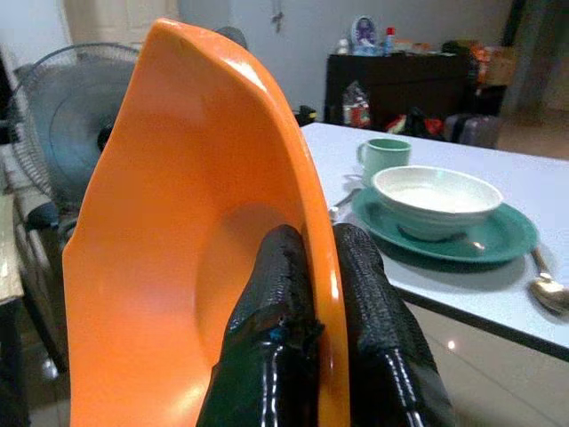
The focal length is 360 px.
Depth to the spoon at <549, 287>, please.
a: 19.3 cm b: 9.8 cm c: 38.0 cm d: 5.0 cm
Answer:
c
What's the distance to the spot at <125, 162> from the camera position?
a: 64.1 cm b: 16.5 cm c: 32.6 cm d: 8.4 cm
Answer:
b
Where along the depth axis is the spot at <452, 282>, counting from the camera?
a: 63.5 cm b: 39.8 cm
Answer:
b
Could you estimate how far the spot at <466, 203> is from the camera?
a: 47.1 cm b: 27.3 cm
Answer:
a
